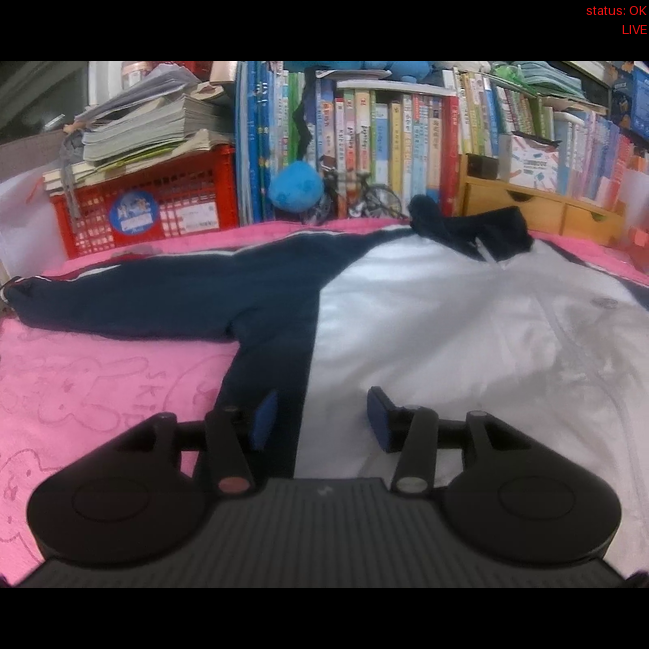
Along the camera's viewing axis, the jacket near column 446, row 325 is 0.201 meters out.
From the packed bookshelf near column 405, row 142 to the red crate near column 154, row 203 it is 0.420 meters.
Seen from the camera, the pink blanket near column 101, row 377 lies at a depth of 0.183 meters.
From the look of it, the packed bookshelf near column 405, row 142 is 0.423 meters from the camera.
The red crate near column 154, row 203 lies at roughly 0.399 meters from the camera.
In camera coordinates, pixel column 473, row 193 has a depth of 0.429 meters.
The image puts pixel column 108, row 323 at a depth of 0.230 meters.
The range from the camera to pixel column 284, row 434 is 0.134 meters.
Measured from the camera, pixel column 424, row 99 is 0.373 meters away.
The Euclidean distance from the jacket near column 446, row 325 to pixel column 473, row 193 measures 0.355 meters.
